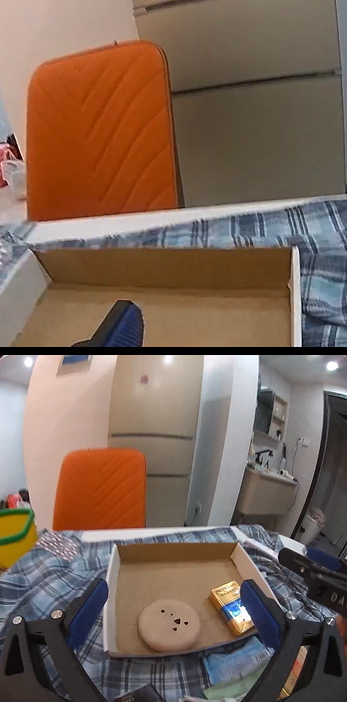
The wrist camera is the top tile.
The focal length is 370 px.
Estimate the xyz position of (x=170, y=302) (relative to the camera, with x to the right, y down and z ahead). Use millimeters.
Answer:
(-5, 102, 283)

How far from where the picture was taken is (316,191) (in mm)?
1050

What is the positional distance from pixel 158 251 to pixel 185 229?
9.3 cm

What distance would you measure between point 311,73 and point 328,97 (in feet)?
0.264

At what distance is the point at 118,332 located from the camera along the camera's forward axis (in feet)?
0.318

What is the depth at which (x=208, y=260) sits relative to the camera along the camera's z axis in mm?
274

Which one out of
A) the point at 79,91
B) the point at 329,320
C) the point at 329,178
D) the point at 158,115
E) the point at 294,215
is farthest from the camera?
the point at 329,178

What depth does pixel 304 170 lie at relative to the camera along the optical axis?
3.361 feet

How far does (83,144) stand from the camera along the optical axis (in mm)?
643

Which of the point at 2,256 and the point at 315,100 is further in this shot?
the point at 315,100

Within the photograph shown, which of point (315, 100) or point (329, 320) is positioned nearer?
point (329, 320)

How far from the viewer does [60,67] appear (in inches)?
25.28

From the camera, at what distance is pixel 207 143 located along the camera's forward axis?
104.8 cm

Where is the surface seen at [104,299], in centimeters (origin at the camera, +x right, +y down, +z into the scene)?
(-6.3, 10.5, 30.4)

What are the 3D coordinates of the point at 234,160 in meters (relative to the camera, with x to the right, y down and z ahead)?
(0.175, -0.038, 1.054)

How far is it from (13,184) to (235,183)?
1.860 metres

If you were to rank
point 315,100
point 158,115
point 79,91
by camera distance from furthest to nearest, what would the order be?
point 315,100 > point 79,91 > point 158,115

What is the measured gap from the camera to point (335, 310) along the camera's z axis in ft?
0.765

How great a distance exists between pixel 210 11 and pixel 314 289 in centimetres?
80.2

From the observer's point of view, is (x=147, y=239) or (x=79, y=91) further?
(x=79, y=91)

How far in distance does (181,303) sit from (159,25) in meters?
0.808

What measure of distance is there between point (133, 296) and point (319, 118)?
2.683 feet

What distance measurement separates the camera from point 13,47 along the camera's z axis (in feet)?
5.122
